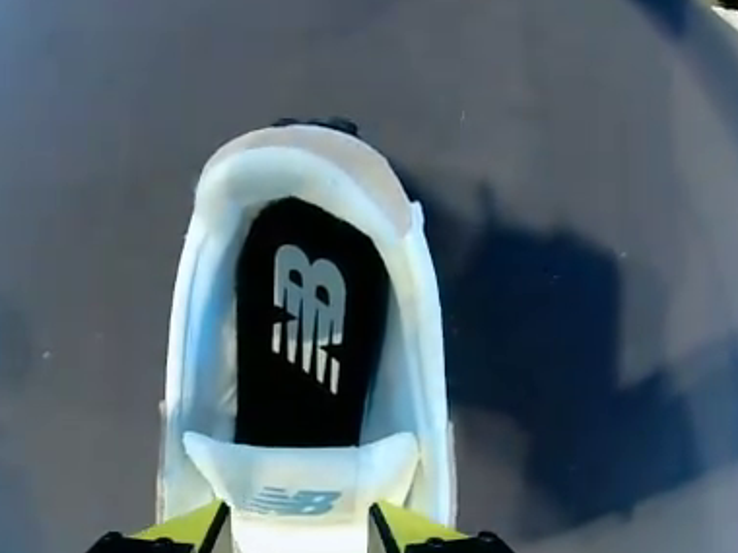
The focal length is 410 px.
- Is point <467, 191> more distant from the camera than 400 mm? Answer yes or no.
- No.
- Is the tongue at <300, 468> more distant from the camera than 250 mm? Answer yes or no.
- No.
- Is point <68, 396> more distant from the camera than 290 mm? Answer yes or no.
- No.
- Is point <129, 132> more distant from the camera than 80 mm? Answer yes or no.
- Yes.
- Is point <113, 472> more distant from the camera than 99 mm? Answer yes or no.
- Yes.
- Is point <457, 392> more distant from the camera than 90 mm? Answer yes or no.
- Yes.
